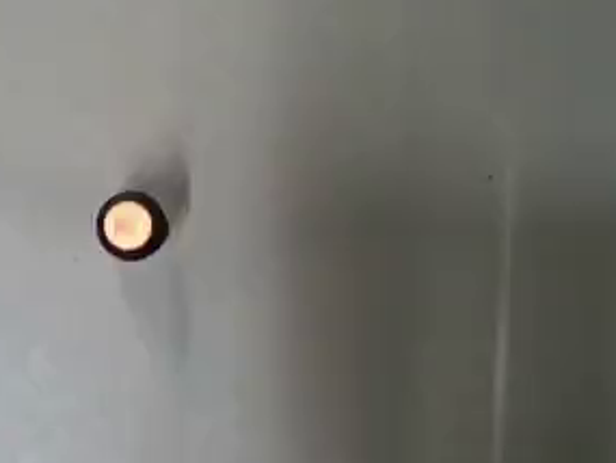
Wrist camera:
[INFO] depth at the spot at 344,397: 616 millimeters.
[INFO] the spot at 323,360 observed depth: 614 millimeters.
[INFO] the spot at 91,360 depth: 589 millimeters.
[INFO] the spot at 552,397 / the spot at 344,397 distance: 151 millimeters.
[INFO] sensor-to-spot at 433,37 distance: 627 millimeters.
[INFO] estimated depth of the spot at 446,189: 628 millimeters.
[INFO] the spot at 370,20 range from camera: 621 millimeters.
